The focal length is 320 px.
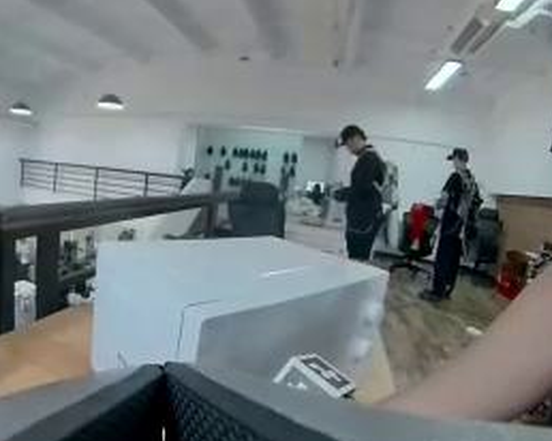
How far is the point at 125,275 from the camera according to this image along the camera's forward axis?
0.421 m

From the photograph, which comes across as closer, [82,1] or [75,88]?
[82,1]

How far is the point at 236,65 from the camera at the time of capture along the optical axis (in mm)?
5501

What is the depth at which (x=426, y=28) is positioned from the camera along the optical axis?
4.231 m

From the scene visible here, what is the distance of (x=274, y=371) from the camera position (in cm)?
43.6

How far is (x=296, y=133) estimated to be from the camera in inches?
221.71

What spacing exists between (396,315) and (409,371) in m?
1.044

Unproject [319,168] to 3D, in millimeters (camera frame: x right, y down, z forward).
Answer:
(756, -878, 5643)

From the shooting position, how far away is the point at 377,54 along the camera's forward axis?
5363 millimetres

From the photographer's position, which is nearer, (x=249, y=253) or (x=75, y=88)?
(x=249, y=253)

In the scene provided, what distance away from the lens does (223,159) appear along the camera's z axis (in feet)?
18.363

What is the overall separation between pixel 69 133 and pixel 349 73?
5377 millimetres

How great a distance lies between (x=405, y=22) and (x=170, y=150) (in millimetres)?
4195

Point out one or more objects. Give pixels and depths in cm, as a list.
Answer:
- wooden table (31, 345): 53.4 cm
- white microwave (219, 302): 36.2 cm

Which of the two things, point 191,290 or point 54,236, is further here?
point 54,236

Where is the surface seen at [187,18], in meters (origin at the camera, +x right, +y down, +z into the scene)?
(-1.253, -3.291, 4.556)

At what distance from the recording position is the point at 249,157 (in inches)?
220.84

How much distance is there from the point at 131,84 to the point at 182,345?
6601 mm
